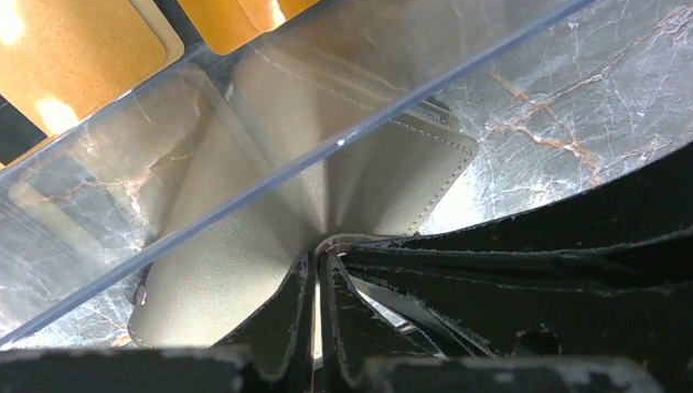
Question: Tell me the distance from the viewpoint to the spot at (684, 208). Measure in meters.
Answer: 0.070 meters

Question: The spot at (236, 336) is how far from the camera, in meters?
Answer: 0.085 meters

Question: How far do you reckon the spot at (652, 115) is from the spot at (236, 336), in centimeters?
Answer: 18.5 centimeters

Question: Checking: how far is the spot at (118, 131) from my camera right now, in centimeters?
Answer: 12.1 centimeters

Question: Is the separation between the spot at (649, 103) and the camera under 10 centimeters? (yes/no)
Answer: No

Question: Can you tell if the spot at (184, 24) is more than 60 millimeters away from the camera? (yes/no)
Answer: Yes

